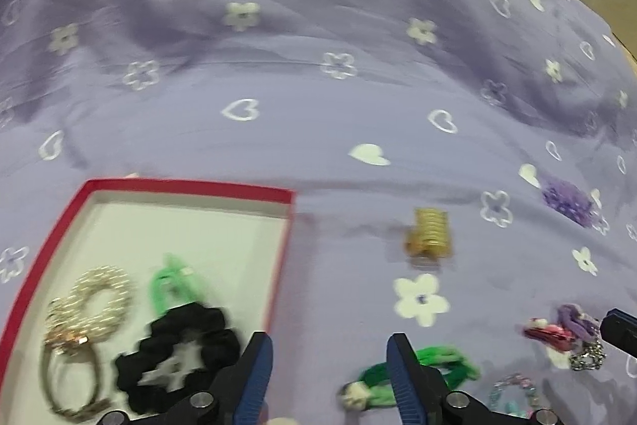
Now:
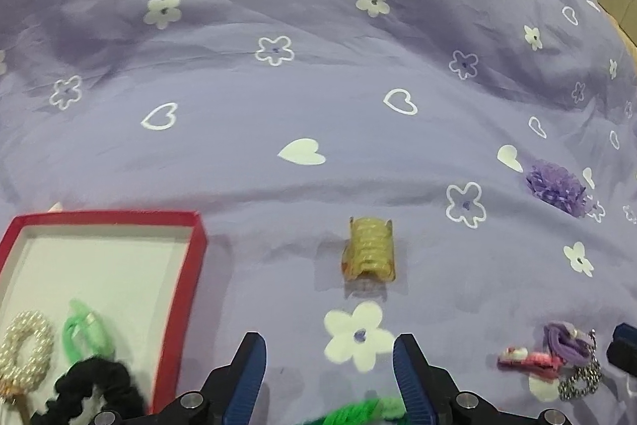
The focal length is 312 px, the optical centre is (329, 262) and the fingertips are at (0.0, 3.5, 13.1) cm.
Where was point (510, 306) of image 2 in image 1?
[532, 290]
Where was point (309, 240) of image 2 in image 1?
[380, 224]
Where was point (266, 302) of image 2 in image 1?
[346, 269]
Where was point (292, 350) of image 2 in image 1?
[368, 307]
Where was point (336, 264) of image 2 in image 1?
[401, 243]
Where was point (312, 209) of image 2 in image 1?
[381, 200]
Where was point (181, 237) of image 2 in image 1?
[269, 211]
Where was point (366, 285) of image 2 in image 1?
[424, 261]
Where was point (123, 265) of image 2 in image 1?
[211, 230]
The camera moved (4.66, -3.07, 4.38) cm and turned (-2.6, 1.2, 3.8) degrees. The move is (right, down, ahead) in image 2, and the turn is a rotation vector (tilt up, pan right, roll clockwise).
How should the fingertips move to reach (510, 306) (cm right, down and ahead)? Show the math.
In image 1: (532, 290)
Lens distortion: too large to triangulate
Depth by eye ≈ 20.1 cm
Right of the camera ≈ 13.4 cm
Down from the camera ≈ 3.3 cm
Offset = (right, down, depth) - fingertips = (13.4, 3.3, 20.1) - (0.0, 3.5, 13.1) = (13.4, -0.2, 7.0) cm
If I closed now, would that point be between the fingertips? no
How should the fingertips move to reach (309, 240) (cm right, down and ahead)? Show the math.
In image 1: (380, 224)
Lens distortion: small
With the camera's turn undone = (380, 224) rotated by (2.6, -1.2, -3.8) degrees = (371, 207)
Disparity in x = 371 - 309 = 62 px
Pixels from centre = 371 - 329 = 42 px
Depth = (focal length · move right - pixels from centre · move ahead) / disparity = (312 · 4.66 - 42 · 4.38) / 62 = (1453.92 - 183.96) / 62 = 1269.96 / 62 = 20.5 cm
Right of the camera = (x - centre x) · depth / focal length = (309 - 329) · 20.5 / 312 = -1.3 cm
Down from the camera = (y - centre y) · depth / focal length = (240 - 262) · 20.5 / 312 = -1.4 cm
Offset = (right, down, depth) - fingertips = (-1.3, -1.4, 20.5) - (0.0, 3.5, 13.1) = (-1.3, -4.9, 7.4) cm
If I closed now, would that point be between the fingertips? no
